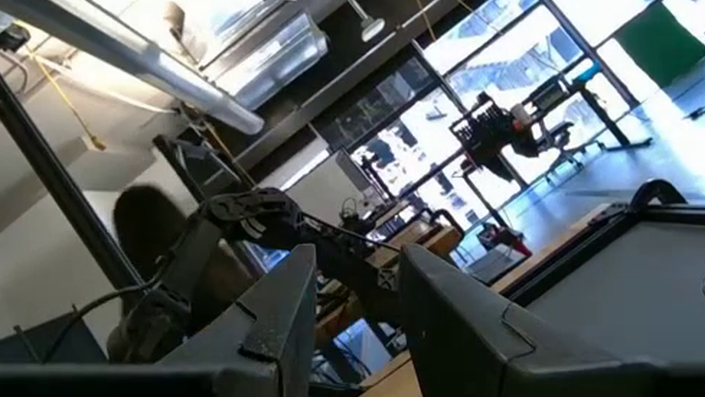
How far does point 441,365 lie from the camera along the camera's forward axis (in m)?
0.08

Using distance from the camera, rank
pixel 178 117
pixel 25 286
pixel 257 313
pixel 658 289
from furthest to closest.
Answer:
pixel 178 117, pixel 25 286, pixel 658 289, pixel 257 313

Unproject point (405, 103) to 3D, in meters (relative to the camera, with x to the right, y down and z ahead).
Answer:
(0.488, -0.880, 4.382)

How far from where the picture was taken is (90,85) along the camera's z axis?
2940mm

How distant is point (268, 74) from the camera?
3826 mm

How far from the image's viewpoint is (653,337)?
45.5cm

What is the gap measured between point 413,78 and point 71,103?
2832mm

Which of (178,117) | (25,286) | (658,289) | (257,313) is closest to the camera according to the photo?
(257,313)

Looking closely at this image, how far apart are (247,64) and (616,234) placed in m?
3.31

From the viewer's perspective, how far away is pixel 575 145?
3911mm

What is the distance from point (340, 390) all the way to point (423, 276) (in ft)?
2.36

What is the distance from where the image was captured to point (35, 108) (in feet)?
9.01

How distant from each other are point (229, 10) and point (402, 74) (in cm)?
182.0

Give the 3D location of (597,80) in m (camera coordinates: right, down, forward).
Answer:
(2.051, -0.992, 4.029)

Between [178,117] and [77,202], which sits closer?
[77,202]

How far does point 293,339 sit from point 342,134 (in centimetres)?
439.9

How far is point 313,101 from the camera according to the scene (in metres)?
4.35

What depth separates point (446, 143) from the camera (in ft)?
14.23

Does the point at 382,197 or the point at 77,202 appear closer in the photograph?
the point at 77,202

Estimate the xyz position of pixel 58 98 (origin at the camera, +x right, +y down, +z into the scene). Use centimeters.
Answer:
(-184.7, -62.5, 283.2)

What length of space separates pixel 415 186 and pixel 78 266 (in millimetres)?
2824

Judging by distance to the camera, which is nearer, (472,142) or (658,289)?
(658,289)

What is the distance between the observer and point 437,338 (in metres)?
0.08
